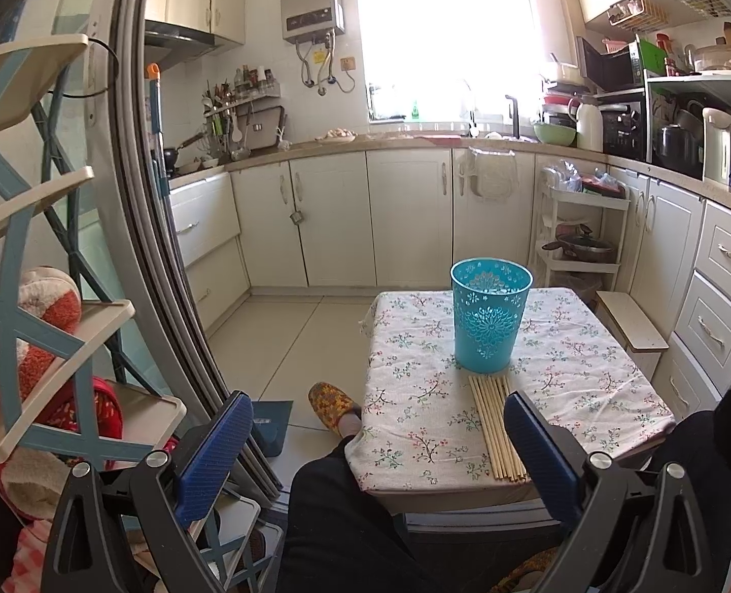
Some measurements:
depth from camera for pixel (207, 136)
I'd estimate 165.9 cm.
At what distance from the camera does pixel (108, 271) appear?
Estimated at 36.8 cm.
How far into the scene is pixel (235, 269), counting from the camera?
157.2 cm from the camera.
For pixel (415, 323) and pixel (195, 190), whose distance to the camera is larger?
My answer is pixel (195, 190).
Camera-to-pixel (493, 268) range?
The camera is 50.3 cm from pixel (493, 268).
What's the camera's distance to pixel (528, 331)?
Maybe 56.1 cm.
